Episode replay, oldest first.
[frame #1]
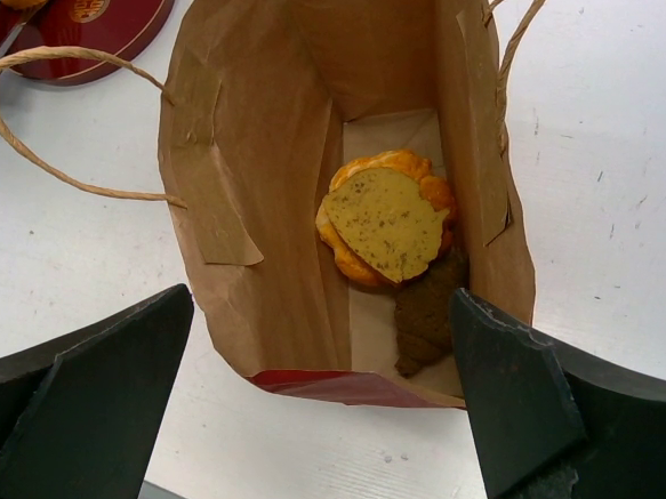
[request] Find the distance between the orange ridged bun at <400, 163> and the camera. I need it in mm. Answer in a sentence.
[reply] In camera coordinates, the orange ridged bun at <400, 163> has a depth of 453 mm.
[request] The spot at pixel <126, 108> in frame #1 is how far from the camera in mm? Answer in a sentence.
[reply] In camera coordinates, the spot at pixel <126, 108> in frame #1 has a depth of 603 mm.
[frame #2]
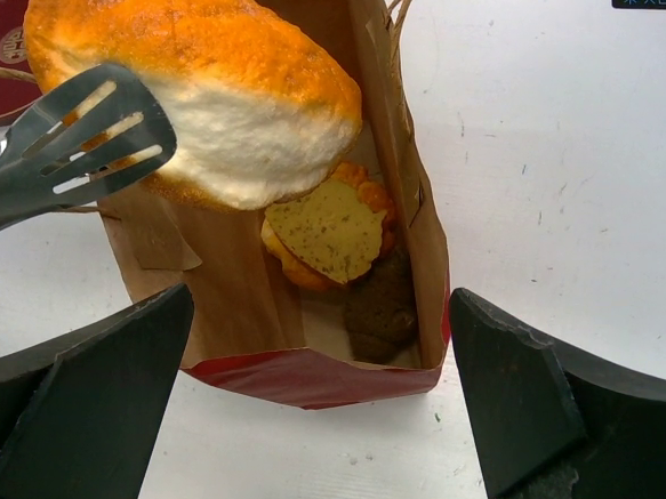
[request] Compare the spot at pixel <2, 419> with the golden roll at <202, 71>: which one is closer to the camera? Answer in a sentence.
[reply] Of the spot at pixel <2, 419> and the golden roll at <202, 71>, the camera is closer to the spot at pixel <2, 419>.
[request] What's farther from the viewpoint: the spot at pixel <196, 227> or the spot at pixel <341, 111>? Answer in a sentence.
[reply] For the spot at pixel <196, 227> versus the spot at pixel <341, 111>, the deeper object is the spot at pixel <196, 227>.
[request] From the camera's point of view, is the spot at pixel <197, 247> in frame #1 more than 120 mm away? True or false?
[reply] True.
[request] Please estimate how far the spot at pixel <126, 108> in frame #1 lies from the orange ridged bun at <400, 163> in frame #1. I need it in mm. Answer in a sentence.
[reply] The 3D distance between the spot at pixel <126, 108> in frame #1 and the orange ridged bun at <400, 163> in frame #1 comes to 391 mm.
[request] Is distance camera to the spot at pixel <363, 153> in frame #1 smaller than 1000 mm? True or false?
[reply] True.
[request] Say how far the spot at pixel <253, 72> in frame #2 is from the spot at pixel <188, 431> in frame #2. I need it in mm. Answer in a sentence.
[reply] The segment joining the spot at pixel <253, 72> in frame #2 and the spot at pixel <188, 431> in frame #2 has a length of 395 mm.
